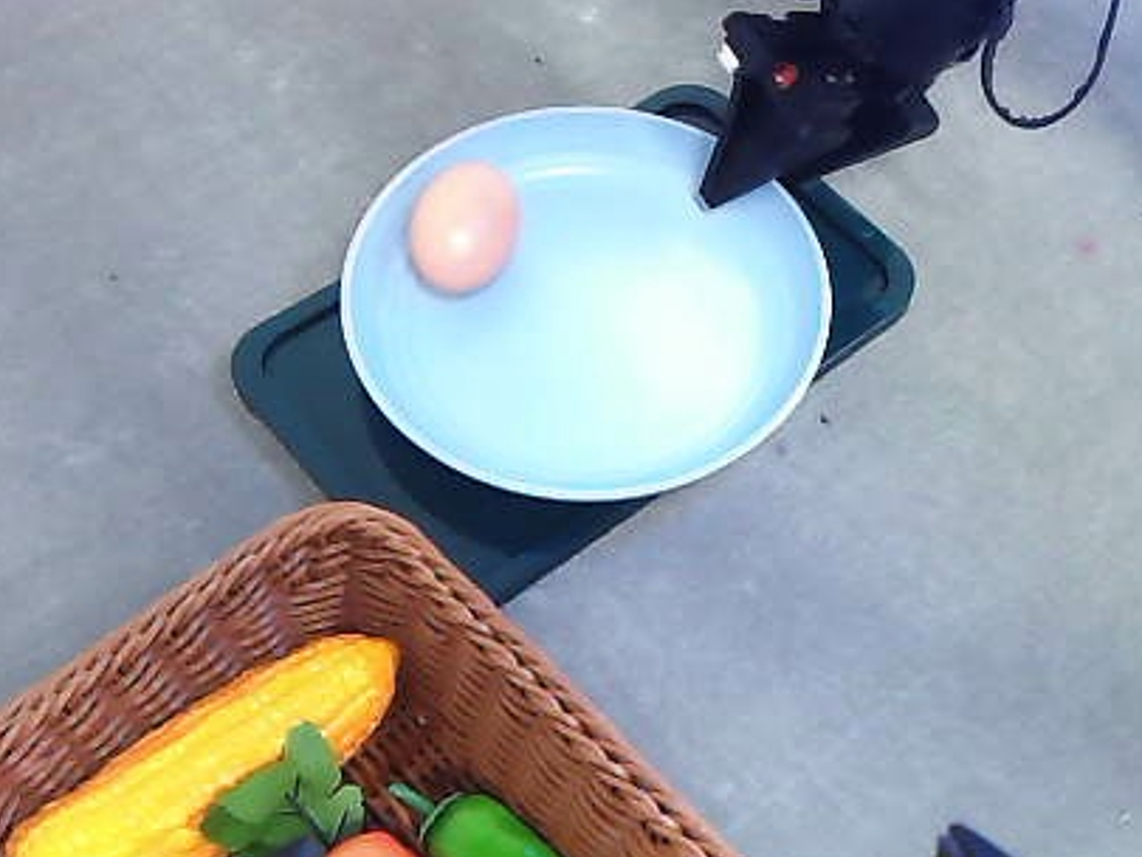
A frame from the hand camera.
- What's the range from the camera to the green pepper at column 486, row 852?
A: 10 centimetres B: 41 centimetres C: 20 centimetres
- B: 41 centimetres
- Determine whether the egg at column 466, row 212 is wider than 9 centimetres.
A: Yes B: No
- B: No
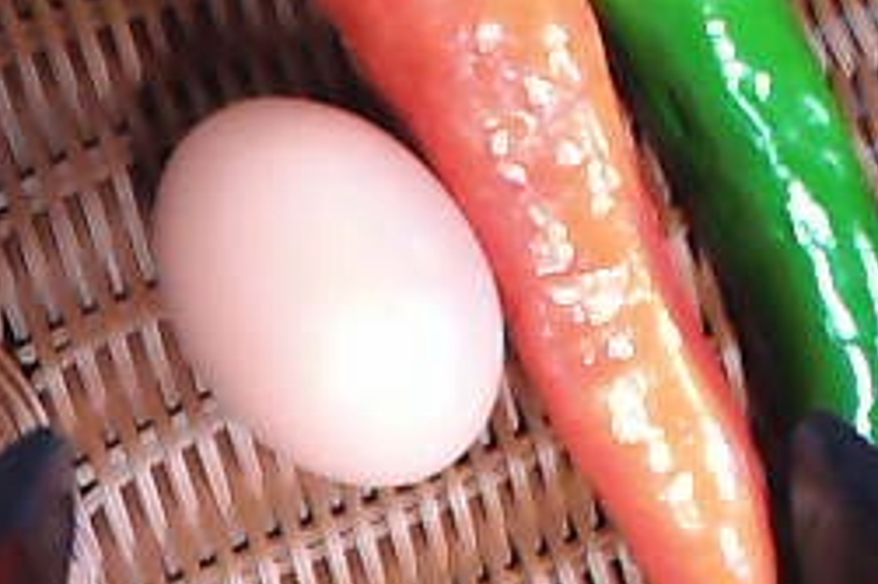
- What's the range from the camera to the green pepper at column 697, row 12?
A: 12 centimetres B: 34 centimetres C: 24 centimetres D: 17 centimetres
- C: 24 centimetres
